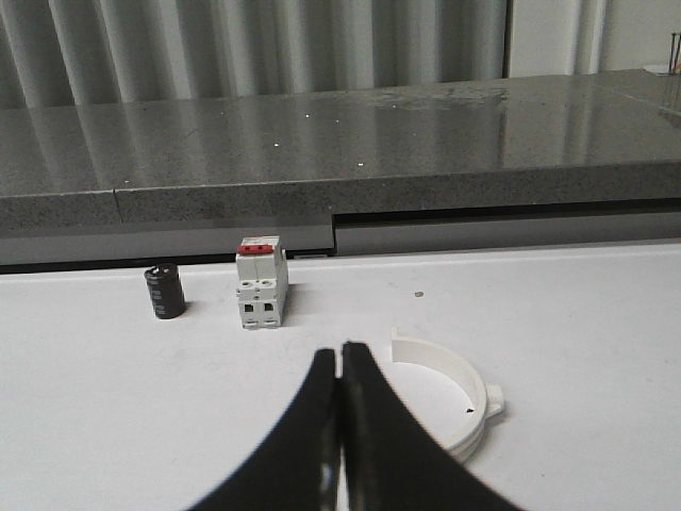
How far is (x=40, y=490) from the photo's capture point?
332 mm

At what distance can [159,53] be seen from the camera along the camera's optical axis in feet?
3.615

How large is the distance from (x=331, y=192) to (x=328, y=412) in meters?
0.474

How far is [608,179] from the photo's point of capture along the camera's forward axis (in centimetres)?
53.4

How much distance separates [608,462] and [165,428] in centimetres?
29.1

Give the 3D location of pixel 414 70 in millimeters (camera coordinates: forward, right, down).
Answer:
(1086, 160, -356)

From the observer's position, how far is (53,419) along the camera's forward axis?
1.276 feet

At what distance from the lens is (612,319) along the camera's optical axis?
0.455 m

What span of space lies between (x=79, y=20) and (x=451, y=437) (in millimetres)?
1107

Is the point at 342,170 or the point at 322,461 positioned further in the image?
the point at 342,170

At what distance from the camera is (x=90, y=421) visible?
386 mm

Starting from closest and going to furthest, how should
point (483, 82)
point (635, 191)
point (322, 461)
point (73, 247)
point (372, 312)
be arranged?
point (322, 461), point (372, 312), point (635, 191), point (73, 247), point (483, 82)

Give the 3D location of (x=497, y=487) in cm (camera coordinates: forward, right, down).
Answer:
(31.2, 9.5, 14.4)

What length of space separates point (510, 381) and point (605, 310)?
0.459ft

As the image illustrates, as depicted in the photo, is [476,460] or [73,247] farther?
[73,247]

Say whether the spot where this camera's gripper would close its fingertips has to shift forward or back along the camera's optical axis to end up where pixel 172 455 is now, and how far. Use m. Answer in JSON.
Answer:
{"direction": "forward", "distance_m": 0.235}

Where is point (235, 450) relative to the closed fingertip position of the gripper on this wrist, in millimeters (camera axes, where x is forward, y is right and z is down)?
(234, -70, 106)

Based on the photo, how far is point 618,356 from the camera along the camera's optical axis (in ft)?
1.348

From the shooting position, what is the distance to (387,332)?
1.512 ft

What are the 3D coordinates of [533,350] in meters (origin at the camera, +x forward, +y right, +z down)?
(0.425, 0.159, 0.087)

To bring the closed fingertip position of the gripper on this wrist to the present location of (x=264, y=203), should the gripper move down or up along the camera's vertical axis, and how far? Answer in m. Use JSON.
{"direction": "up", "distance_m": 0.074}

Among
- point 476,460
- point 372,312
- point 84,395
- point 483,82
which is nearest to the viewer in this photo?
point 476,460

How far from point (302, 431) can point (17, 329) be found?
0.525 m

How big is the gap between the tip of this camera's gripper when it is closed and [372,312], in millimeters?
376

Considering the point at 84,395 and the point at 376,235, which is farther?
the point at 376,235

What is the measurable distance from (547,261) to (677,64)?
0.737 m

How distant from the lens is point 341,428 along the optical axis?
0.090 m
